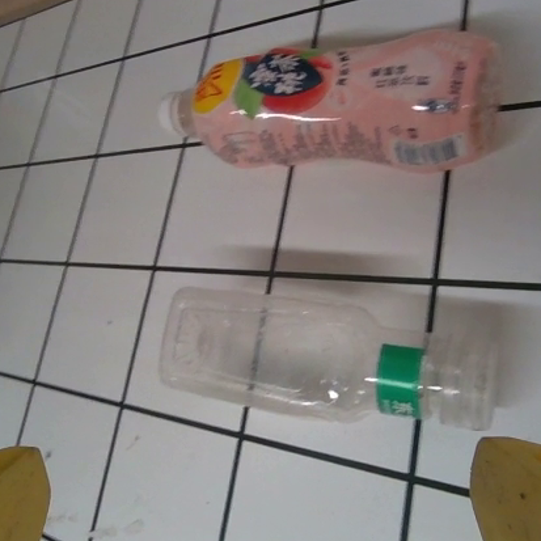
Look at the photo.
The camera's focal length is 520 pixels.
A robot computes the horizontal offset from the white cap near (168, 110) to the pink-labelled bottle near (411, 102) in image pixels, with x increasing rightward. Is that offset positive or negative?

Positive

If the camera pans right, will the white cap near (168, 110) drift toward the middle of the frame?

No

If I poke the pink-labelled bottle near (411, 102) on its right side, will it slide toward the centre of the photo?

Yes

